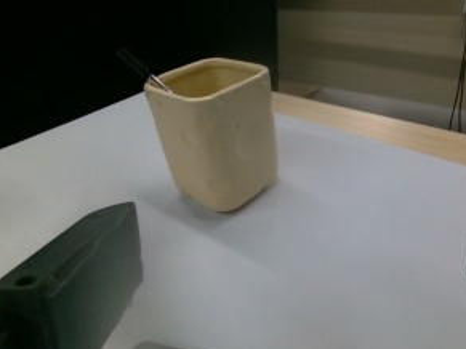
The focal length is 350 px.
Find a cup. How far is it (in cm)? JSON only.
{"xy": [213, 117], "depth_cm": 24.9}
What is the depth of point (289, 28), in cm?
156.3
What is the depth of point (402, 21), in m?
1.268
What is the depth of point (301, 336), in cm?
20.8
